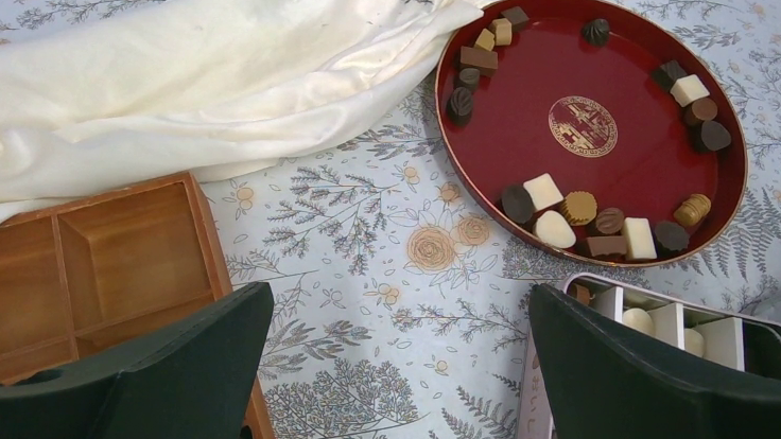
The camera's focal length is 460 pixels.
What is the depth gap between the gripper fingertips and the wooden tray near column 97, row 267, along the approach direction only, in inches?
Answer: 4.3 inches
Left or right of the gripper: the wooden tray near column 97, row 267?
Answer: Left
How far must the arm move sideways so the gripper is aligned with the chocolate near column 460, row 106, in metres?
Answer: 0.049 metres to the right
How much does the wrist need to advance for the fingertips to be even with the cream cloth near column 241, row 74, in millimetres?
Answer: 259 millimetres
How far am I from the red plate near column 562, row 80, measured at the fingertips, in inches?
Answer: 15.2 inches
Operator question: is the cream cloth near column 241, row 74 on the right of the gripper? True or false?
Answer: False
